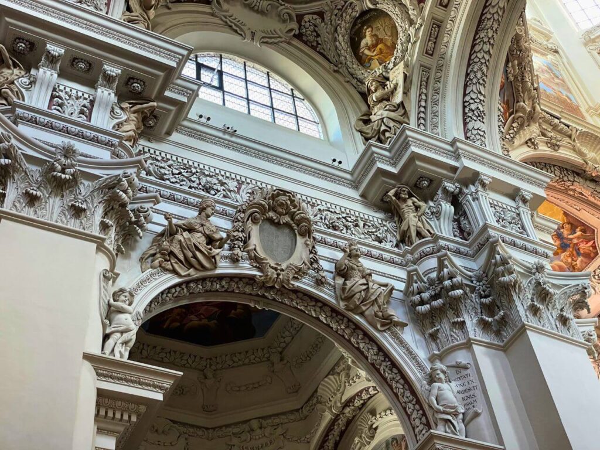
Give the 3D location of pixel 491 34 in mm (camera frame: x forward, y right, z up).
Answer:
(10289, 2885, 2858)

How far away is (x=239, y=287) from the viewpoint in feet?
23.7

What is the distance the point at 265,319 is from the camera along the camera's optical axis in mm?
11344

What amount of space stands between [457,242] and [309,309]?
2.31 meters

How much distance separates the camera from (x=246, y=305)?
36.4 feet

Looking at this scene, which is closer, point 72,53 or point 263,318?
point 72,53

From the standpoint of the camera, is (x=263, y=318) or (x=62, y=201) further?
(x=263, y=318)

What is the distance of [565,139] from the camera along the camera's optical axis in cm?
1300

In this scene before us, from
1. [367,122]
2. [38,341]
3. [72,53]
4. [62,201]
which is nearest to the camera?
[38,341]

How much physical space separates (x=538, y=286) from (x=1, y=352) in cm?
574

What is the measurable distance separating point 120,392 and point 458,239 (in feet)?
16.2

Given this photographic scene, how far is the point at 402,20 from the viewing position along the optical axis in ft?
34.8

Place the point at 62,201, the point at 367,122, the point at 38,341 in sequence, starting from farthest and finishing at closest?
1. the point at 367,122
2. the point at 62,201
3. the point at 38,341

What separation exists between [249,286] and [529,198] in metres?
4.47

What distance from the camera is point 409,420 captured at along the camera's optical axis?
23.4 ft

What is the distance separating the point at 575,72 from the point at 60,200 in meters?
13.7

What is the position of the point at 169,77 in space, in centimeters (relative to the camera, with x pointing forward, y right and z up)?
(763, -146, 164)

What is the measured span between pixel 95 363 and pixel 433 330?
12.9 ft

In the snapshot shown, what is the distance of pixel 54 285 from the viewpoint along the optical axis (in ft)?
17.4

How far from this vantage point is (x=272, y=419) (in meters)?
11.0

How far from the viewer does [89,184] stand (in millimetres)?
6191

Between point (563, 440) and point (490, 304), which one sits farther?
point (490, 304)

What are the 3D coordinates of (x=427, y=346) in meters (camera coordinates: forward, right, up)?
(7.68, 1.43, -1.36)
